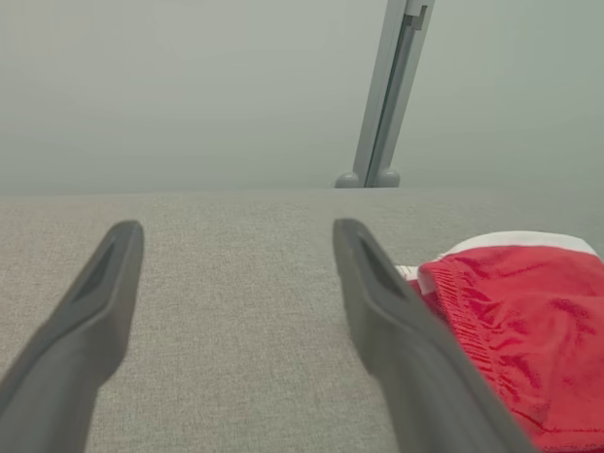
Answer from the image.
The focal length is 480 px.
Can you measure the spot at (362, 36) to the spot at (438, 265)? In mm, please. Somewhere around 485 mm.
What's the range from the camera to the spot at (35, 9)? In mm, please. Its depth is about 533 mm.
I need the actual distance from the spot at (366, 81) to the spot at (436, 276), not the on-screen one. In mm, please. Straight line: 500 mm.
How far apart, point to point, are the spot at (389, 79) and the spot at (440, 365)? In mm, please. Estimated: 717 mm.
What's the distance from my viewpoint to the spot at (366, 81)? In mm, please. 716 mm or so.
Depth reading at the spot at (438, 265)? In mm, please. Approximately 289 mm.
